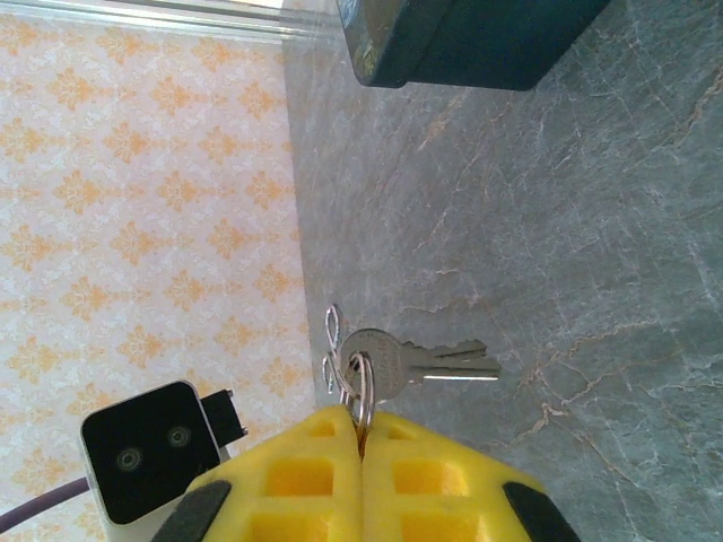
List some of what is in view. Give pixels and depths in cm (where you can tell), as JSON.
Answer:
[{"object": "small pale metal key", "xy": [423, 364], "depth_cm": 9.9}, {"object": "thin silvery wire key ring", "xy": [366, 378]}]

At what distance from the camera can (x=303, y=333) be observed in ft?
2.214

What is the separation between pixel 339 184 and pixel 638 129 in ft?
1.026

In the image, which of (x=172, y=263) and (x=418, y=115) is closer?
(x=418, y=115)

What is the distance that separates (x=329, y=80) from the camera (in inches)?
17.16

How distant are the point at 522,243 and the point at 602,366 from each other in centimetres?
6.2

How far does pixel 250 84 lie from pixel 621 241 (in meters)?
0.652

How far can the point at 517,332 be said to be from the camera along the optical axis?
0.205 meters

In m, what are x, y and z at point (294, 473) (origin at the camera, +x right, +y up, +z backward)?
(-0.012, -0.034, -0.072)

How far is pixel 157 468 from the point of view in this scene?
0.163 m

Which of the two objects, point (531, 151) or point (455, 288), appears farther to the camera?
point (455, 288)

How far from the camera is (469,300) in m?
0.239

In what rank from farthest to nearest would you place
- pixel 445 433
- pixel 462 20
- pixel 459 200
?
pixel 445 433 > pixel 459 200 > pixel 462 20

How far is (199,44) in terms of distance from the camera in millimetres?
656

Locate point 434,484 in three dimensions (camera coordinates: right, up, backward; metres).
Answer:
(0.011, -0.036, -0.073)

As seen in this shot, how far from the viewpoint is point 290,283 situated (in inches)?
26.59

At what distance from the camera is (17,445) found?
21.42 inches

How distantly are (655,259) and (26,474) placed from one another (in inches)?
27.76
